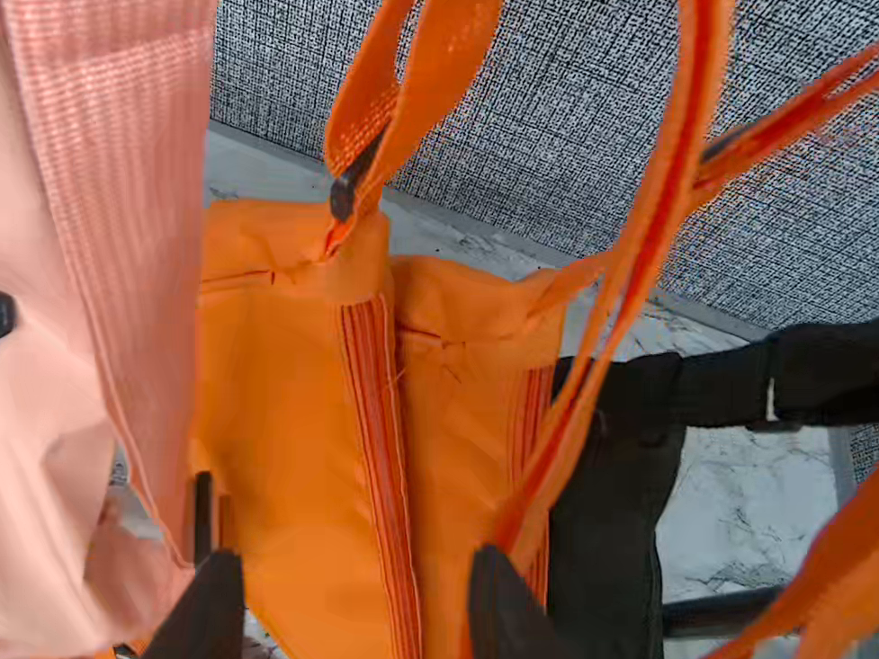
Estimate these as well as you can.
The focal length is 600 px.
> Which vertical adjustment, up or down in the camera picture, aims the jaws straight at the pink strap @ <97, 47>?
Up
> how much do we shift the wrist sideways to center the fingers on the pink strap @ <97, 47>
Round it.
Left: 4cm
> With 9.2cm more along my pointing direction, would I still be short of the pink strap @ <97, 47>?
No
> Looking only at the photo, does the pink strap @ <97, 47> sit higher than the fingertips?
Yes
